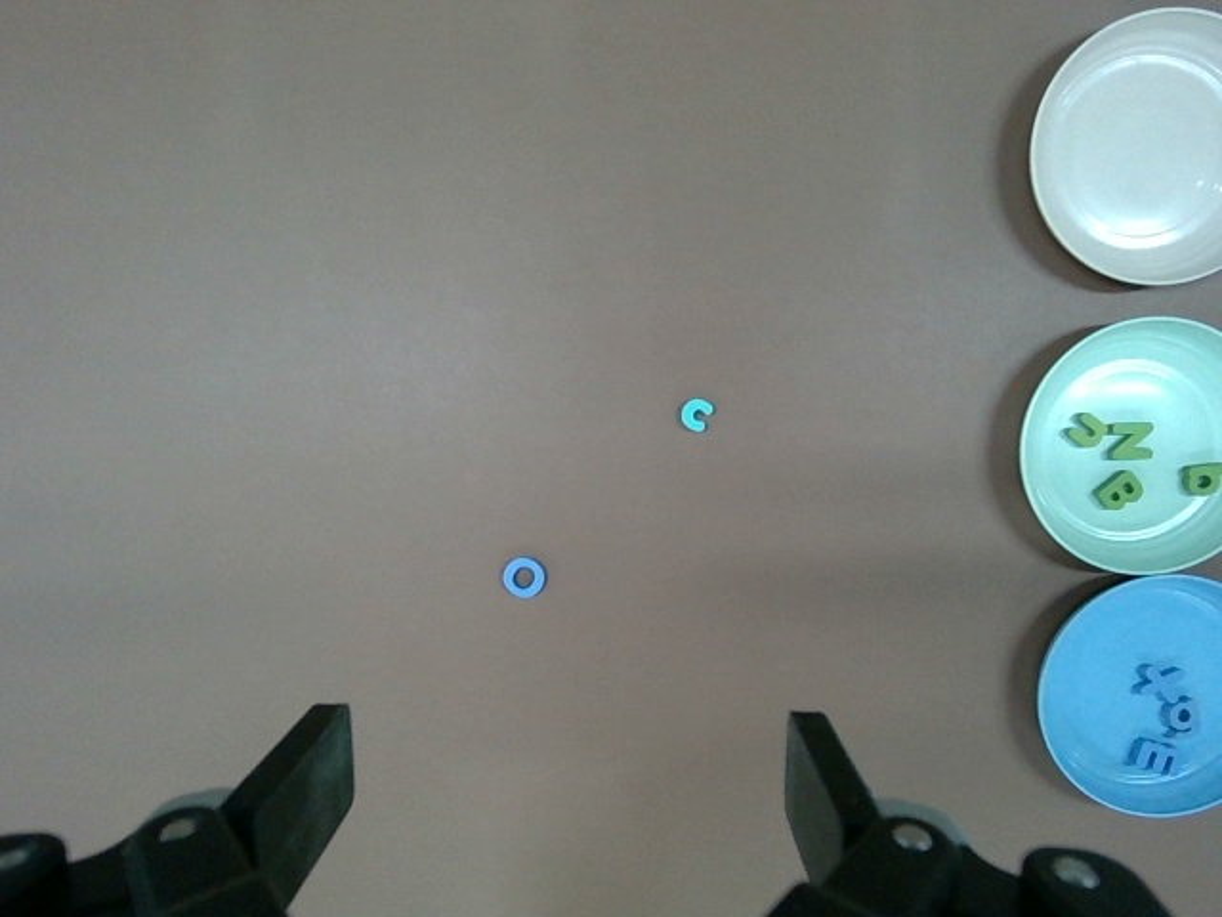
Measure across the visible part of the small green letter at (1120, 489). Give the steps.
True size ≈ 3.5 cm
Endpoints: (1098, 501), (1139, 481)
Size in pixels = √((1139 - 1098)² + (501 - 481)²) = 46 px
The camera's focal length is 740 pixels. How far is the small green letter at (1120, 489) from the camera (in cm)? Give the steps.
Distance from the camera = focal length × true size / size in pixels = 740 × 3.5 / 46 = 56.3 cm
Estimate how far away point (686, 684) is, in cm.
60.9
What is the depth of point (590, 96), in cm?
57.1
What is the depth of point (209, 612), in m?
0.61
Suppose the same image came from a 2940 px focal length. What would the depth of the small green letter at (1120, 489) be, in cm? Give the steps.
Distance from the camera = focal length × true size / size in pixels = 2940 × 3.5 / 46 = 223.7 cm
